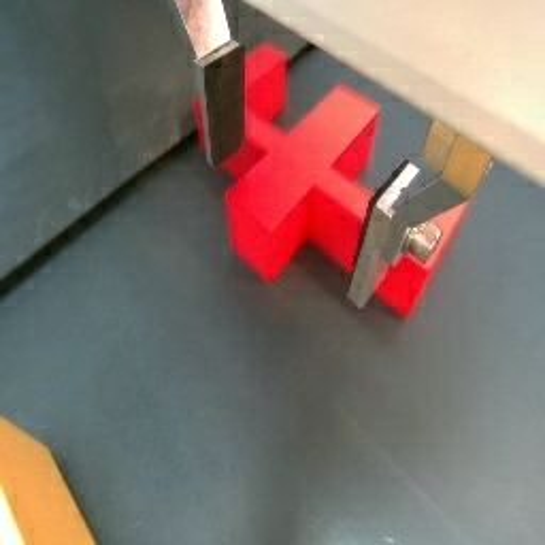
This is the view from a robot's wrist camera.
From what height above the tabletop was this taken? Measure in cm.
14.5 cm
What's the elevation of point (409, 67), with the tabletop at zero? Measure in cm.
11.1 cm
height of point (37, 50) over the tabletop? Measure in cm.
5.8 cm
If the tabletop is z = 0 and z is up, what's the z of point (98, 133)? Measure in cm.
2.8 cm
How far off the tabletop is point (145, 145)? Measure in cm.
1.5 cm
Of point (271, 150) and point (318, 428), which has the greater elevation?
point (271, 150)
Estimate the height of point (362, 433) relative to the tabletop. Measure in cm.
0.0 cm
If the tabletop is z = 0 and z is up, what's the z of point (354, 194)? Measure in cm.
3.0 cm
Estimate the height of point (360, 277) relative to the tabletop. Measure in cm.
4.0 cm
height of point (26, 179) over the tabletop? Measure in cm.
2.9 cm
